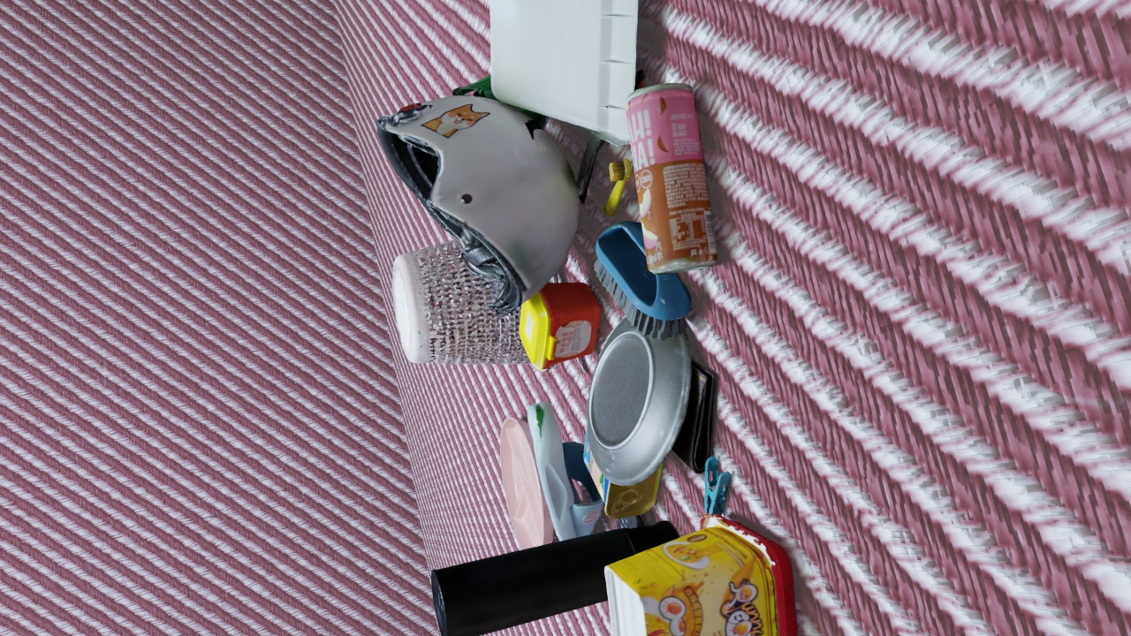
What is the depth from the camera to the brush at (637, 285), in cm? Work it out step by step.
Opposite edges: (603, 231), (679, 333)
True size parallel to the image plane ≈ 11.6 cm
Size in pixels = √((679 − 603)² + (333 − 231)²) = 127 px
Focal length ≈ 810 px
Distance = focal length × true size ÷ size in pixels = 810 × 11.6 ÷ 127 = 74.0 cm
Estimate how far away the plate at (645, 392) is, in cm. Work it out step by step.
Opposite edges: (653, 338), (615, 484)
True size parallel to the image plane ≈ 14.3 cm
Size in pixels = √((653 − 615)² + (484 − 338)²) = 151 px
Distance = focal length × true size ÷ size in pixels = 810 × 14.3 ÷ 151 = 76.7 cm
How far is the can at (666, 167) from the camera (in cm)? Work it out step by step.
Opposite edges: (658, 85), (683, 270)
True size parallel to the image plane ≈ 15.3 cm
Size in pixels = √((683 − 658)² + (270 − 85)²) = 187 px
Distance = focal length × true size ÷ size in pixels = 810 × 15.3 ÷ 187 = 66.3 cm
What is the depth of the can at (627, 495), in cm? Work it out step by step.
Opposite edges: (585, 436), (651, 508)
True size parallel to the image plane ≈ 10.3 cm
Size in pixels = √((651 − 585)² + (508 − 436)²) = 98 px
Distance = focal length × true size ÷ size in pixels = 810 × 10.3 ÷ 98 = 85.1 cm
